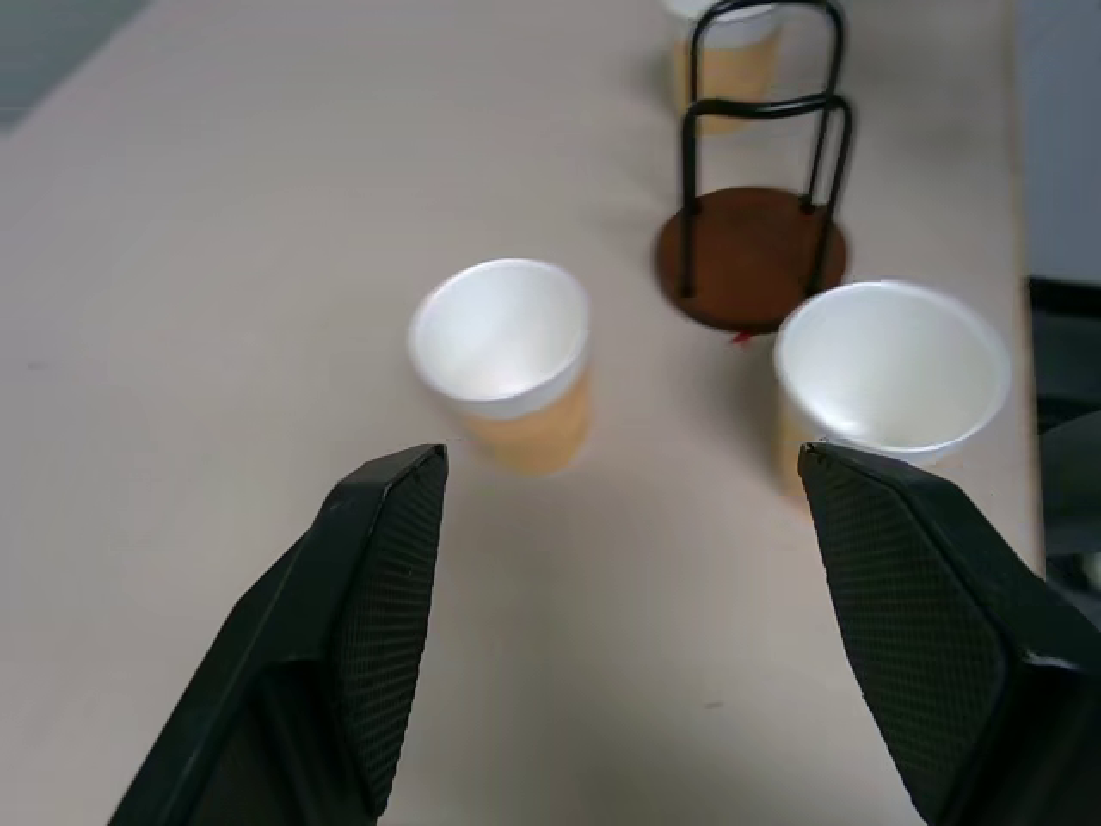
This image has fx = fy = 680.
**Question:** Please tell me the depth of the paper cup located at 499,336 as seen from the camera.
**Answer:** Roughly 30.6 cm

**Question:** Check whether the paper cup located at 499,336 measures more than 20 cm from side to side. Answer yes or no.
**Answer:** No

